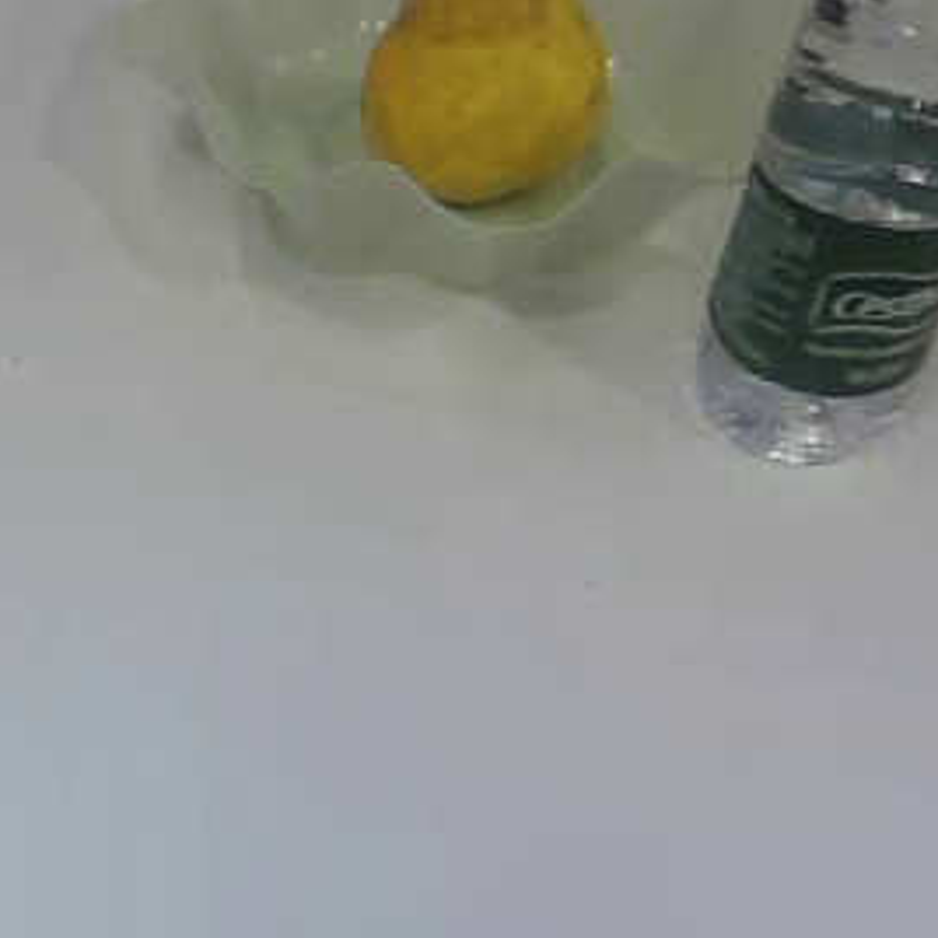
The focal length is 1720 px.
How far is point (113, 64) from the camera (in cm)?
61.0
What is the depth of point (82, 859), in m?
0.403
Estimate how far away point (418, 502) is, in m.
0.477
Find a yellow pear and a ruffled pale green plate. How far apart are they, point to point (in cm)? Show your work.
Yellow pear: pixel (481, 71), depth: about 51.6 cm
Ruffled pale green plate: pixel (253, 43), depth: about 58.2 cm
Offset in the image plane: about 7.5 cm
Depth offset = 58.2 - 51.6 = 6.6 cm
Total distance = sqrt(offset in the image plane^2 + depth offset^2) = sqrt(7.5^2 + 6.6^2) = 10.0 cm
